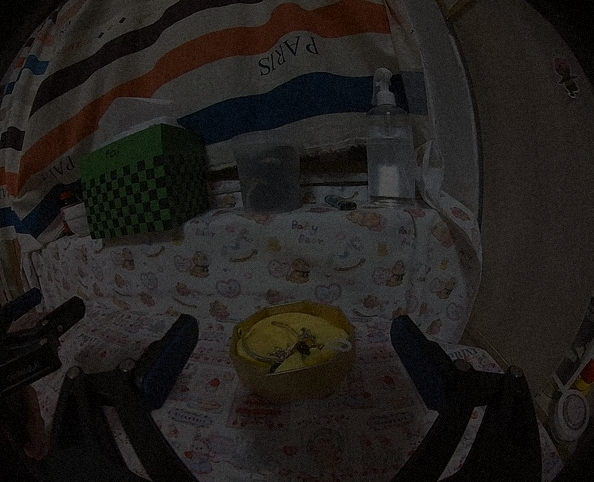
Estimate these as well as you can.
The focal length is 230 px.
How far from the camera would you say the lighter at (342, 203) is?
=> 27.4 centimetres
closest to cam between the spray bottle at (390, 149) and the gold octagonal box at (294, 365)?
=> the gold octagonal box
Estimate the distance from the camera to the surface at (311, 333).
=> 23.6 centimetres
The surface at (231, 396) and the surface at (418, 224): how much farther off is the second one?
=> 7.0 centimetres
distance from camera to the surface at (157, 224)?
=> 24.4 centimetres
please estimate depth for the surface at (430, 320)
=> 30.1 centimetres
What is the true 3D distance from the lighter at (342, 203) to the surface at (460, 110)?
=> 26.1 centimetres
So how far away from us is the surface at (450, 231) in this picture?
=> 25.1 centimetres
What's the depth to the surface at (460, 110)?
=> 23.3 centimetres
